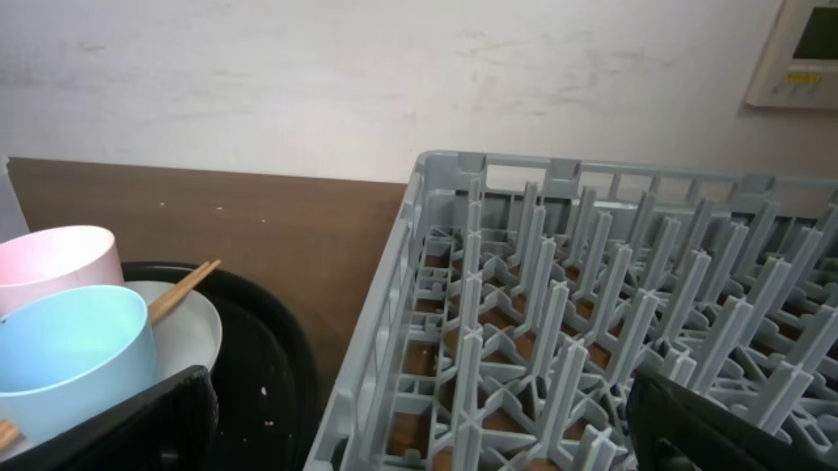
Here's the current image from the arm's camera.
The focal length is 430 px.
Is the statement 'the small pink cup at pixel 59,259 is to the left of the gripper, as the camera sees it' true or false? true
To group a napkin with the grey rack at pixel 623,268, which side of the photo, right or left, should it be placed on? right
